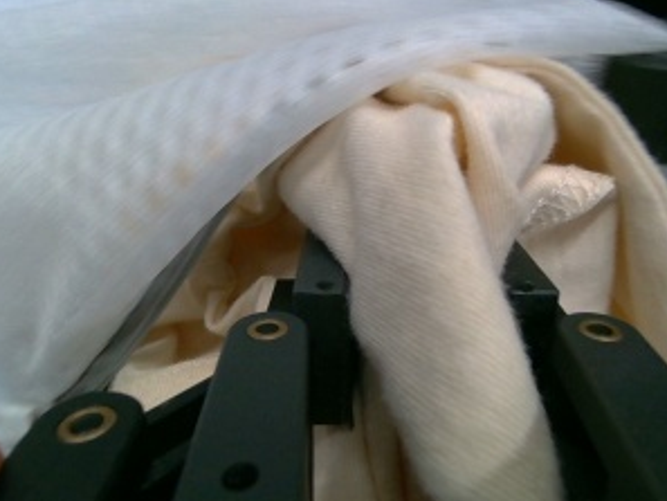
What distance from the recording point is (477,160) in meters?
0.087

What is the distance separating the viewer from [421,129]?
8.5 centimetres

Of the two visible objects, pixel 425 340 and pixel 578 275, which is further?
pixel 578 275

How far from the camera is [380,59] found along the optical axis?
0.307 ft

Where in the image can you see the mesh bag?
(106, 147)

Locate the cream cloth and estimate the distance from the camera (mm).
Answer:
(441, 180), 81 mm

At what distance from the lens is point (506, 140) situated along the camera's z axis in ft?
0.298

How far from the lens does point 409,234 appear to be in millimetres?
80

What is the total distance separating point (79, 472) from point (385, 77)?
0.079 meters

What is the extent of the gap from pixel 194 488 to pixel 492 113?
0.253 feet

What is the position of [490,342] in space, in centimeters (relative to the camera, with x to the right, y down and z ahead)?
(2.3, 1.3, 6.9)

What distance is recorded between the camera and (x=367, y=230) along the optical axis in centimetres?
8.5

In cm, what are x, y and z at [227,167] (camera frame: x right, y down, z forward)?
(-2.1, -1.7, 10.1)

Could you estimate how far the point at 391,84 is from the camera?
0.307ft

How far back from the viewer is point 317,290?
0.276 feet

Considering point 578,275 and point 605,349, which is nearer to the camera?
point 605,349

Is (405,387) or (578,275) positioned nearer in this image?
(405,387)

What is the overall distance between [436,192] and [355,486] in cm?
5.3
